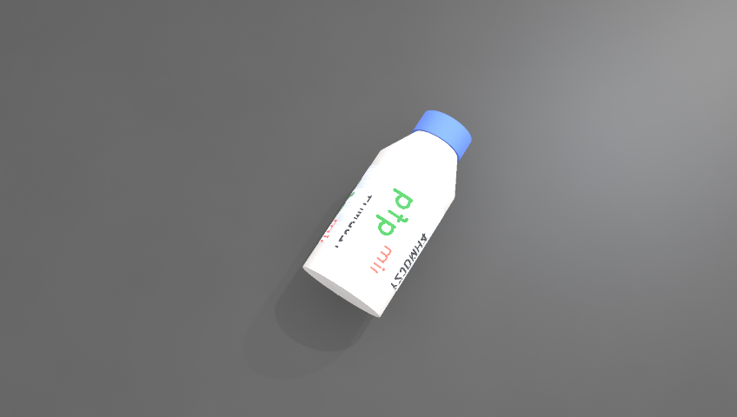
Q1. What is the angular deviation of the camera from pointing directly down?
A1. 15°

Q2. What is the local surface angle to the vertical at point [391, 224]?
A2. 77°

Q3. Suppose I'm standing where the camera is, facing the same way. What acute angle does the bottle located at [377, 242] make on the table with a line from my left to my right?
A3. 58°

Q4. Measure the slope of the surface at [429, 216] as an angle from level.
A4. 53°

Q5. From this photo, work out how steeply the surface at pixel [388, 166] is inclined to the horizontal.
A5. 33°

